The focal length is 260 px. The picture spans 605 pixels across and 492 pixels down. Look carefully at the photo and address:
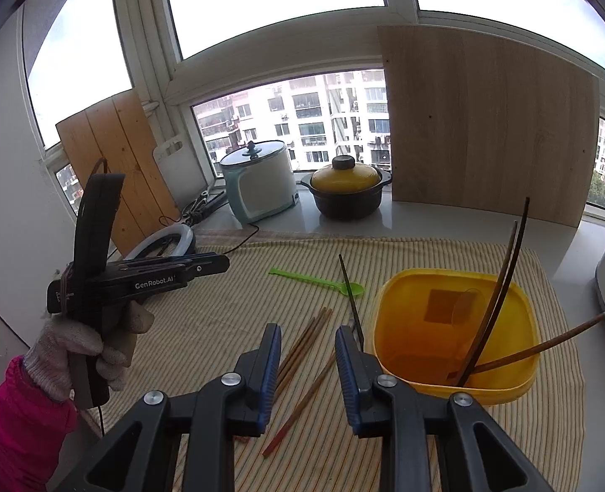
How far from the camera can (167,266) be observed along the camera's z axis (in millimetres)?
184

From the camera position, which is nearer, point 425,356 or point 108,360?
point 108,360

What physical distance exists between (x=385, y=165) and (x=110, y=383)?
717 mm

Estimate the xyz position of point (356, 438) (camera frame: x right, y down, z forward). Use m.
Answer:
(0.059, 0.207, 0.218)

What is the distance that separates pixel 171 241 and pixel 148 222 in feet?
0.448

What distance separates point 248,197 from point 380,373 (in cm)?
52.4

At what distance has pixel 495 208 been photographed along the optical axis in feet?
1.570

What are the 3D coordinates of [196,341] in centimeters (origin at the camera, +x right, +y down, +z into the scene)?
(-17.0, 14.9, 36.4)

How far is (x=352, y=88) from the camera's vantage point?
1.785 ft

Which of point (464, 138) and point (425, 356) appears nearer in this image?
point (425, 356)

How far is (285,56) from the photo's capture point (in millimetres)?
482

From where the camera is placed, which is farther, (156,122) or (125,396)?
(156,122)

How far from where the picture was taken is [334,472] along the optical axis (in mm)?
190

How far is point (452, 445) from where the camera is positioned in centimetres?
4.7

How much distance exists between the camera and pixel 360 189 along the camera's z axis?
49.6cm

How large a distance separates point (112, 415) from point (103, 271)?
307 mm

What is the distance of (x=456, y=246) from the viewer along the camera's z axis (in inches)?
16.21

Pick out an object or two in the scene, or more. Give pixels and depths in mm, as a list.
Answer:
- yellow container [448, 272]: 206 mm
- dark chopstick [350, 294]: 378 mm
